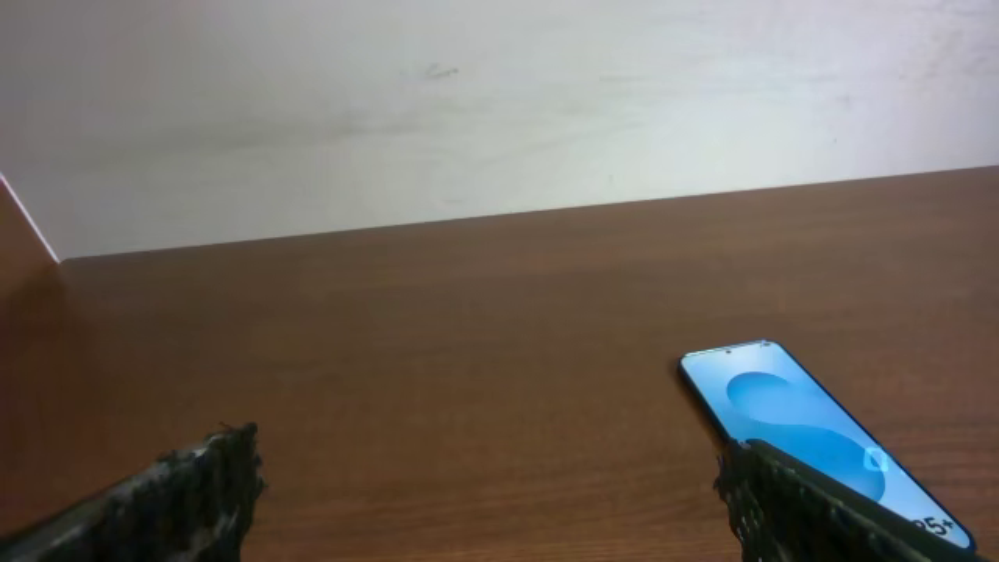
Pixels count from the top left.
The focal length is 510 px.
Q: Compute the distance from the fingertips to the phone @ [768, 405].
A: 277 millimetres
